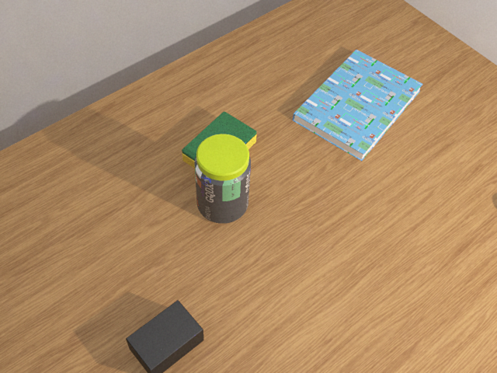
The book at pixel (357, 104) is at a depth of 100.5 centimetres.
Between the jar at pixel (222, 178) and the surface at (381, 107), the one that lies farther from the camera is the surface at (381, 107).
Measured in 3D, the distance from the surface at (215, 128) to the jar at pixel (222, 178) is 18.1 centimetres.
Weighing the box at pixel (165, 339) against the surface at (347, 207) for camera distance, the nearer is the box at pixel (165, 339).
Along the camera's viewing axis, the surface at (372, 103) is 100.7 centimetres out.
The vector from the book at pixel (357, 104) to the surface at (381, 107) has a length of 4.0 centimetres.
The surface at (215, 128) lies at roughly 95.1 centimetres from the camera.
